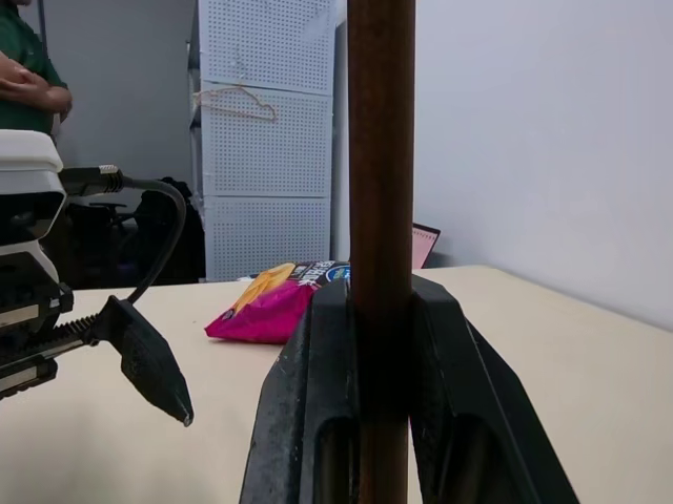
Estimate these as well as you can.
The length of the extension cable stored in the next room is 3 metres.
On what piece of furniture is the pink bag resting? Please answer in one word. Table
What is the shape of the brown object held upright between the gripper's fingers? Long, straight and cylindrical
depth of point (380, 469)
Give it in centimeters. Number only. 8.7
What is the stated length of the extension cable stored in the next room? 3 metres
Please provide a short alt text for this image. A robotic gripper holds an upright brown pole above a pale table, with a bright pink snack bag behind it.
